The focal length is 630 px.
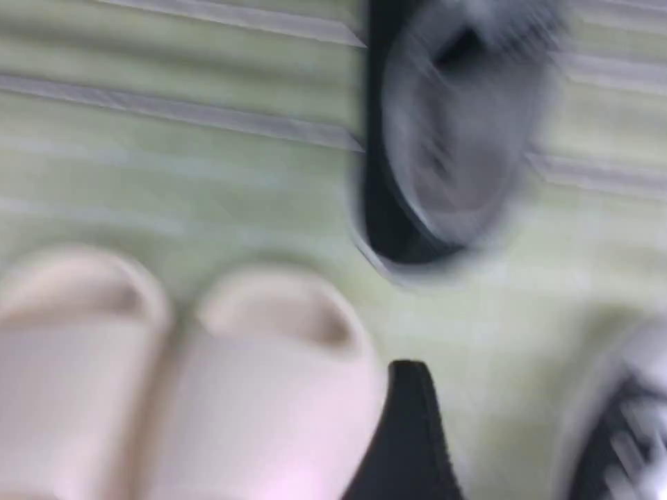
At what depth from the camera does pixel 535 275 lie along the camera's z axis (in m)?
0.365

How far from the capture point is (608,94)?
388mm

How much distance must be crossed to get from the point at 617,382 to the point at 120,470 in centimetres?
25.1

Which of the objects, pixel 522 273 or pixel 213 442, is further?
pixel 522 273

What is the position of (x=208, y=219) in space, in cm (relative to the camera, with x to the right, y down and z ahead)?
(-7.4, -1.8, 37.0)

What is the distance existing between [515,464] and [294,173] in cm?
20.5

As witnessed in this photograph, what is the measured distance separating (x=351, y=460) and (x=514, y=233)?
168 millimetres

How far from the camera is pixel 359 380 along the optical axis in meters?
0.303

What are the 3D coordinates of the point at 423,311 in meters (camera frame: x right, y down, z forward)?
(0.051, 0.035, 0.359)

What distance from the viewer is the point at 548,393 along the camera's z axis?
13.84 inches

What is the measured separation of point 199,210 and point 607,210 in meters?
0.238

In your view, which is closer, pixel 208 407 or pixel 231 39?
pixel 208 407

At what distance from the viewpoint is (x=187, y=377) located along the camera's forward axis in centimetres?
27.9

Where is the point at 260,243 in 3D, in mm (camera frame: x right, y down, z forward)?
(-43, -4, 366)

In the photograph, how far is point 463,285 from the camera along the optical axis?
36.3cm

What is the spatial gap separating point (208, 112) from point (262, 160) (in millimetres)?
46

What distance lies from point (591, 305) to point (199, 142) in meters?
0.247

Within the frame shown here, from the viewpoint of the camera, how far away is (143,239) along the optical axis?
1.202 feet

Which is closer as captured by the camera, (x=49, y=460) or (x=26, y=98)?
(x=49, y=460)

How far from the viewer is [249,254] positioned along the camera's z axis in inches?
14.34

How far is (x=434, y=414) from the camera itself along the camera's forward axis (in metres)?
0.099
